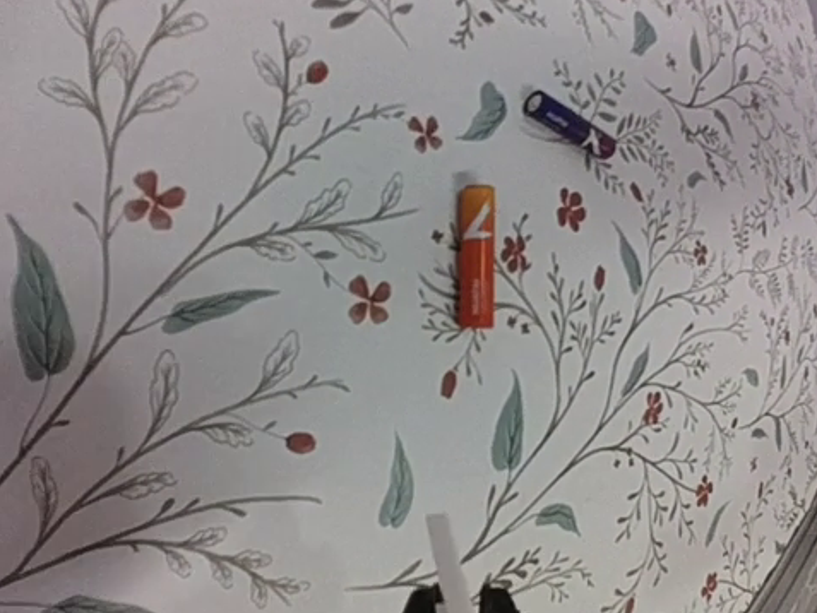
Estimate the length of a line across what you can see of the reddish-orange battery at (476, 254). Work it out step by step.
Actual span ≈ 4.3 cm
Edges: (476, 185), (476, 327)
Span in pixels = 327 - 185 = 142 px
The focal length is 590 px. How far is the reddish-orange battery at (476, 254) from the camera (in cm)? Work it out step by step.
Distance = focal length * actual span / span in pixels = 590 * 4.3 / 142 = 17.9 cm
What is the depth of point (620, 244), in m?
0.23
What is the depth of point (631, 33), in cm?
25.2
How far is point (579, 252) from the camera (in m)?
0.21
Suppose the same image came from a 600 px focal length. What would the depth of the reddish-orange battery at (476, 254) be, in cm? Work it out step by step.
Distance = focal length * actual span / span in pixels = 600 * 4.3 / 142 = 18.2 cm
